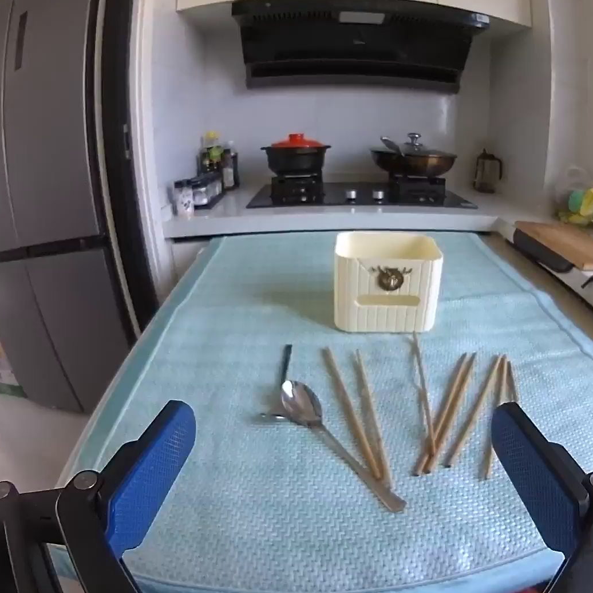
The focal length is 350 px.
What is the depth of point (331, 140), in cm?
140.9
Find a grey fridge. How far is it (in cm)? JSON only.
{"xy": [56, 298], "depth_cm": 96.7}
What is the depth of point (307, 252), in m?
0.865
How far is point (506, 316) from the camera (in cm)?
60.1
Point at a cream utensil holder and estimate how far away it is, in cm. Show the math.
Location: (387, 275)
Endpoints: (334, 281), (439, 283)
Size in pixels = sqrt((439 - 334)^2 + (283 - 281)^2) = 105 px
True size ≈ 15.8 cm
Distance from the camera = focal length * true size / size in pixels = 350 * 15.8 / 105 = 52.7 cm
